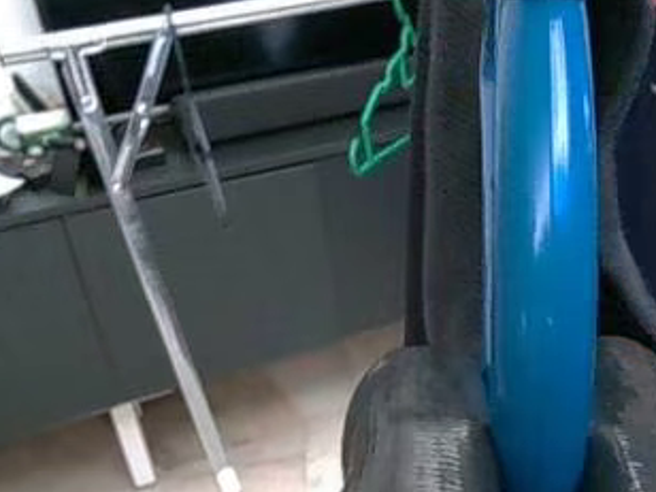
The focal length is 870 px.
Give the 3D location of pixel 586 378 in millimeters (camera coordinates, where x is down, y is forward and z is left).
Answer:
(11, 71, -22)

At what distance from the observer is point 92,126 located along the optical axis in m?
0.856

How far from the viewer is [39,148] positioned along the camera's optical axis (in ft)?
4.931

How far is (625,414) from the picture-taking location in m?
0.075

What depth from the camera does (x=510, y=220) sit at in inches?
2.95

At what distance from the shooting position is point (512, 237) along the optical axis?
0.074 meters

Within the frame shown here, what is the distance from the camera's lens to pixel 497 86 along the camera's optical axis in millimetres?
83

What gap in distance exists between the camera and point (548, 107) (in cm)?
7.7

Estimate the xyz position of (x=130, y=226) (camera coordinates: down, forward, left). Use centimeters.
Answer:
(-1.7, 88.8, 19.1)

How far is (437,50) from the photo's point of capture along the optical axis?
0.117 meters

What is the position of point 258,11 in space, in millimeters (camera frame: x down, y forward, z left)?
(-231, 896, 65)

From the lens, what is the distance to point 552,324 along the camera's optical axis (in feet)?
0.231
